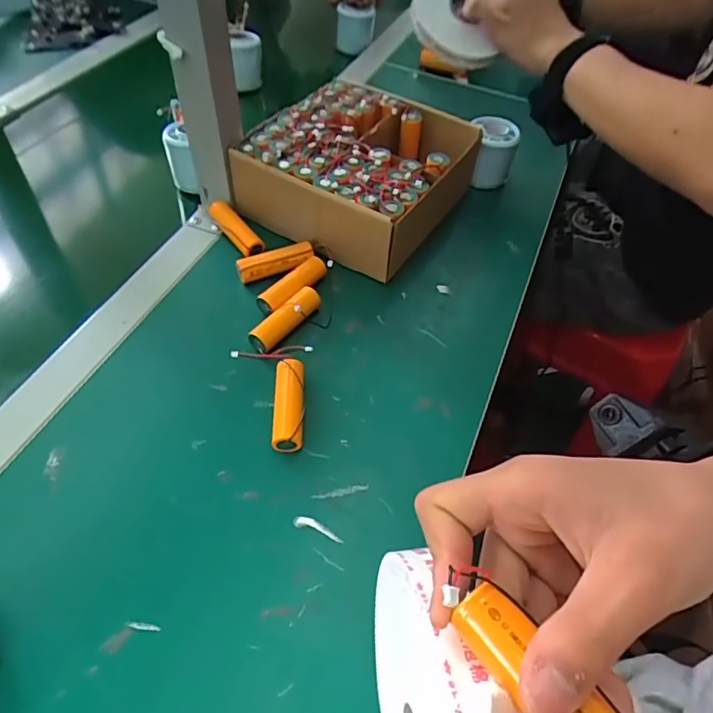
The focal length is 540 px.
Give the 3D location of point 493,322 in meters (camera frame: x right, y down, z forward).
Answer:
(0.123, -0.031, 0.483)

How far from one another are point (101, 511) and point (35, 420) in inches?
3.57

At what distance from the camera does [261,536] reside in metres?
0.356

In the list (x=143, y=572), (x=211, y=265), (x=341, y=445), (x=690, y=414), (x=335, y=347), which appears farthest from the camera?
(x=690, y=414)

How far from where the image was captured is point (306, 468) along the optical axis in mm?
388

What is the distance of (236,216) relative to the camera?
0.523 meters

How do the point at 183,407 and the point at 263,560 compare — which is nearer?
the point at 263,560

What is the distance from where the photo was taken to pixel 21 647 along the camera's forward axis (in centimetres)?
31.1

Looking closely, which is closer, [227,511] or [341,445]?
[227,511]

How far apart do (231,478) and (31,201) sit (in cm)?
57.8

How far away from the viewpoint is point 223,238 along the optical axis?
1.722ft

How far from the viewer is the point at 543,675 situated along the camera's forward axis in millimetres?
154

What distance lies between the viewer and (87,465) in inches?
15.01

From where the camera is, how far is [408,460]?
39.8 centimetres

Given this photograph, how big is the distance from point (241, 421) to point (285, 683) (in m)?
0.178

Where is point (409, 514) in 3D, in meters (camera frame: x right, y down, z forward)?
(0.037, 0.109, 0.372)

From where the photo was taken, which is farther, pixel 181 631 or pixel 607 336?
pixel 607 336

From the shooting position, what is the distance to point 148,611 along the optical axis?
32.6 cm

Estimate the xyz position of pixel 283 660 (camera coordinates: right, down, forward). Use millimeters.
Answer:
(-43, 179, 315)

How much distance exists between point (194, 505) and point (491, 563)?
232 millimetres

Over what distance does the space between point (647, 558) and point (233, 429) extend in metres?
0.300

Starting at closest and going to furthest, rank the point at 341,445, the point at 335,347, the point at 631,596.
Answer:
the point at 631,596 → the point at 341,445 → the point at 335,347

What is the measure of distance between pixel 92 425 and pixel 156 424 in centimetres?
4.6
